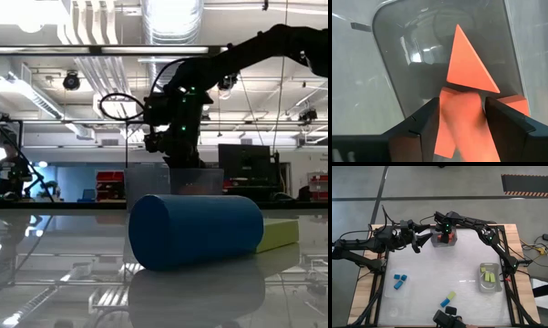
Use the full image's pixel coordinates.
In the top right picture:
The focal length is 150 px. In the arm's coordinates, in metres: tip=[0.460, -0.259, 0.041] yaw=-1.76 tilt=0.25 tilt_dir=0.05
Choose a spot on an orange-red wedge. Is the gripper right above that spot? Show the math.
Orange-red wedge: pixel (466, 62)
Where the gripper would land: (466, 104)
Offset right in the image ≈ 0.000 m
Offset up in the image ≈ 0.031 m
Image right, in the arm's axes = (cos(yaw), sin(yaw)) = (cos(-1.76), sin(-1.76)) = (-0.188, -0.982)
Image up, in the arm's axes = (-sin(yaw), cos(yaw)) = (0.982, -0.188)
Move = offset right * image right + offset up * image up = 0.000 * (-0.188, -0.982) + 0.031 * (0.982, -0.188) = (0.030, -0.006) m
New position = tip + move = (0.460, -0.259) + (0.030, -0.006) = (0.490, -0.265) m
Length of the move = sqrt(0.030^2 + (-0.006)^2) = 0.031 m
Lined up (within 0.02 m)? 0.031 >= 0.02, so no
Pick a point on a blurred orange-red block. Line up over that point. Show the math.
Blurred orange-red block: pixel (464, 131)
Where the gripper would land: (466, 104)
Offset right in the image ≈ 0.000 m
Offset up in the image ≈ -0.019 m
Image right, in the arm's axes = (cos(yaw), sin(yaw)) = (cos(-1.76), sin(-1.76)) = (-0.188, -0.982)
Image up, in the arm's axes = (-sin(yaw), cos(yaw)) = (0.982, -0.188)
Move = offset right * image right + offset up * image up = 0.000 * (-0.188, -0.982) + (-0.019) * (0.982, -0.188) = (-0.019, 0.004) m
New position = tip + move = (0.460, -0.259) + (-0.019, 0.004) = (0.441, -0.255) m
Length of the move = sqrt((-0.019)^2 + 0.004^2) = 0.019 m
Lined up before moving (within 0.02 m)? 0.019 < 0.02, so yes
